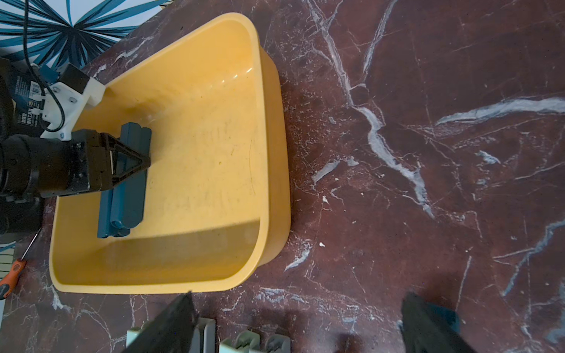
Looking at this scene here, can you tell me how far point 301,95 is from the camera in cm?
28.5

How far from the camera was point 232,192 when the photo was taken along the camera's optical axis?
30.9 cm

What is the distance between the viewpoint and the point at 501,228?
0.595ft

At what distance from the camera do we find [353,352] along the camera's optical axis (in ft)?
0.728

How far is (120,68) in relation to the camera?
1.650ft

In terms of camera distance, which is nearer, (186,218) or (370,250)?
(370,250)

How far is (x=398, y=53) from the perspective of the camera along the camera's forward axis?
23.5cm

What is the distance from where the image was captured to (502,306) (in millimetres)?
176

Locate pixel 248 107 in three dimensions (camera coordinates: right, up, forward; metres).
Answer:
(-0.042, 0.081, 0.317)

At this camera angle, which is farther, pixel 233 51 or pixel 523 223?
pixel 233 51

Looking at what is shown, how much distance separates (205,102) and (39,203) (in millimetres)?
473

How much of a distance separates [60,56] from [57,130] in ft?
1.390

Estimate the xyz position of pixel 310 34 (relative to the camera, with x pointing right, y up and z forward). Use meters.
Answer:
(0.033, 0.155, 0.289)

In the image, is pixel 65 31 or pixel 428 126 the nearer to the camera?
pixel 428 126

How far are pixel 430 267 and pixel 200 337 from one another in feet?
0.775

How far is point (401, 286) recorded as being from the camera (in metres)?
0.210

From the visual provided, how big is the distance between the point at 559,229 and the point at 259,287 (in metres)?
0.251

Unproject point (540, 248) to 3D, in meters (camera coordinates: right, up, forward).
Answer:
(0.178, -0.046, 0.169)

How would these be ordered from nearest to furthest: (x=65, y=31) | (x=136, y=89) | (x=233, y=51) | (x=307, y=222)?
(x=307, y=222) → (x=233, y=51) → (x=136, y=89) → (x=65, y=31)

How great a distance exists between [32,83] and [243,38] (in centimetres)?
61.3

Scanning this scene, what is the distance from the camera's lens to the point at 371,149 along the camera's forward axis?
237mm

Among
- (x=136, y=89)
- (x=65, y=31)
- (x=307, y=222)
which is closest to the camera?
(x=307, y=222)

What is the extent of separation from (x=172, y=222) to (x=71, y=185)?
0.117 m
